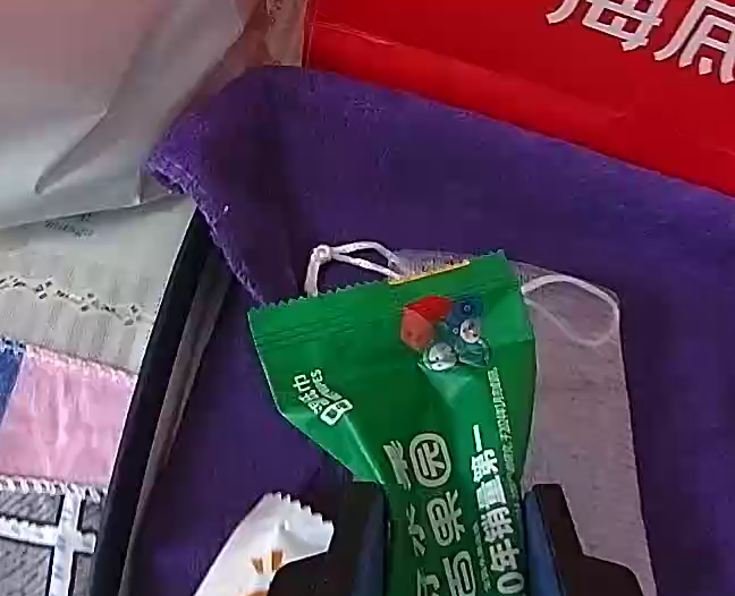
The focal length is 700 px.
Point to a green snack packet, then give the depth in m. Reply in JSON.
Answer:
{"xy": [453, 562], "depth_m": 0.106}

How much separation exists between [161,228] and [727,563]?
20.5 cm

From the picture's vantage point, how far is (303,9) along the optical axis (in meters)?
0.216

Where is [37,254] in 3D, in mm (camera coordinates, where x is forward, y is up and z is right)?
(199, 14, -102)

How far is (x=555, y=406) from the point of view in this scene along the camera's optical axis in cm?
19.6

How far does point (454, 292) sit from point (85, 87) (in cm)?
11.1

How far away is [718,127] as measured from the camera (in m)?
0.198

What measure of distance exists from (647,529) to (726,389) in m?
0.063

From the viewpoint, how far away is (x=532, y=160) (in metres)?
0.210

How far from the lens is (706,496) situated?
0.193 metres

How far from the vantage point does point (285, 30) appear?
8.49 inches

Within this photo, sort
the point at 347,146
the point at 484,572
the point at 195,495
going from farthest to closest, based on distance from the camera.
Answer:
1. the point at 347,146
2. the point at 195,495
3. the point at 484,572

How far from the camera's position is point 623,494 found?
0.615 feet

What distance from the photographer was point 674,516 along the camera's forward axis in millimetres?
188

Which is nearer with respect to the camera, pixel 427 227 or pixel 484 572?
pixel 484 572

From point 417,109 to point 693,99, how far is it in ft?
0.280

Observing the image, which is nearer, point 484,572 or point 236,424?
point 484,572

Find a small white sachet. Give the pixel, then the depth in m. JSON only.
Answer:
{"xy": [248, 573], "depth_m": 0.145}

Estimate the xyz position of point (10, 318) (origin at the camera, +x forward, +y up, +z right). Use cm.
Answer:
(18.7, -0.5, -10.6)

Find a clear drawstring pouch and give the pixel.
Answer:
[566, 403]
